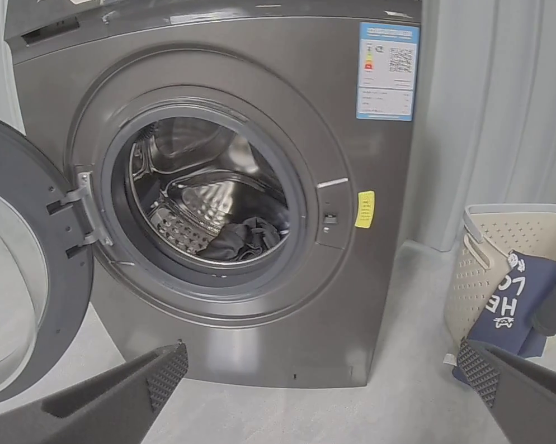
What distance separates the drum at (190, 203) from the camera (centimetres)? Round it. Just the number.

77

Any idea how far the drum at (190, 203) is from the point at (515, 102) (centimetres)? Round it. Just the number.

106

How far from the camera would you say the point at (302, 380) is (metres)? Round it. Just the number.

0.60

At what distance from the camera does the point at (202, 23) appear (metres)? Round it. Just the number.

0.28

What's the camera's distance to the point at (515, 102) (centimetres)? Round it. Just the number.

71

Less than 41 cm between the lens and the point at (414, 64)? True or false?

true

